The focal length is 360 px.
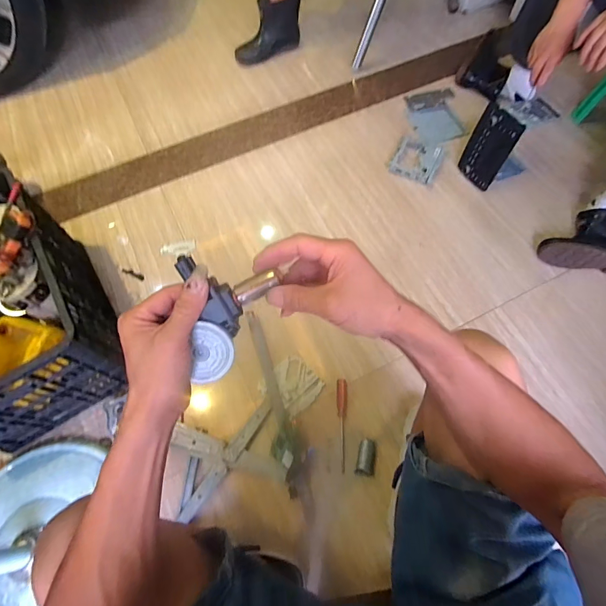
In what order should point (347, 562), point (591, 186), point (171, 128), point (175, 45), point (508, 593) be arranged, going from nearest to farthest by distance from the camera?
point (508, 593) < point (347, 562) < point (591, 186) < point (171, 128) < point (175, 45)

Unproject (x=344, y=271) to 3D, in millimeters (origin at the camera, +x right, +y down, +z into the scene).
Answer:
(36, -27, 314)

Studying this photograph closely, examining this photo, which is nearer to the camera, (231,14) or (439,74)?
(439,74)

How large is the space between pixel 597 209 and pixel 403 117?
59.2 cm

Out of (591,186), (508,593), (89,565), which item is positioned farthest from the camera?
(591,186)

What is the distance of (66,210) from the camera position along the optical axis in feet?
3.392

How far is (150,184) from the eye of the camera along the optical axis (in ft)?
3.488

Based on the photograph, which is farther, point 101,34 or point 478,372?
point 101,34

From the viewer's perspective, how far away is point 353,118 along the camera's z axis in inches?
45.75

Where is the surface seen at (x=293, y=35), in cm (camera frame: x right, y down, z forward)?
(-3.4, -92.5, 125.0)

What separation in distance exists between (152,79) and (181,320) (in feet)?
4.177

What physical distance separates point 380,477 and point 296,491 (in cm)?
17.3

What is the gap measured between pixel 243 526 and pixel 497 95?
137.3 centimetres

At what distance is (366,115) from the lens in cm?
116.3

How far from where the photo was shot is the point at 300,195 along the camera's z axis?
1.048m

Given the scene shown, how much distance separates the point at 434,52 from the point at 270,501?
1.458 m

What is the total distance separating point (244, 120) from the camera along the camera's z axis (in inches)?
46.08

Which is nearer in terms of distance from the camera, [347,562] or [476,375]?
[476,375]

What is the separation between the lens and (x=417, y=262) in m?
0.935

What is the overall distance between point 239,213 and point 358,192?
13.65 inches

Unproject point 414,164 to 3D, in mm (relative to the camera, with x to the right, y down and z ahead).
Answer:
(324, -403, 1051)

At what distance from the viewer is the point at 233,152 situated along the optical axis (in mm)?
1106

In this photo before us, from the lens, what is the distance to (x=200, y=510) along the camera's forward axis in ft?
2.343
